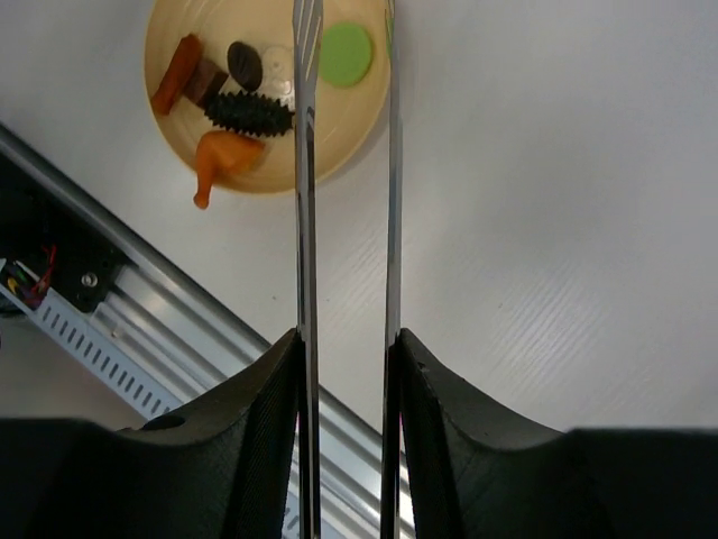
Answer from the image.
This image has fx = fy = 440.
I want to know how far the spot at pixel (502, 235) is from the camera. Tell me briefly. Roughly 32.7 centimeters from the viewpoint.
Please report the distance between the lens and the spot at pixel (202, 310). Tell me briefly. Somewhere near 38.7 centimeters.
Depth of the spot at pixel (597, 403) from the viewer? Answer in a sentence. It's 32.7 centimeters away.
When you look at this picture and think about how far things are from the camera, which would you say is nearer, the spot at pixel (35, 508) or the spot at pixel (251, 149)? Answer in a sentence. The closer one is the spot at pixel (35, 508).
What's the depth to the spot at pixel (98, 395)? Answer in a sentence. It's 42.2 centimeters away.
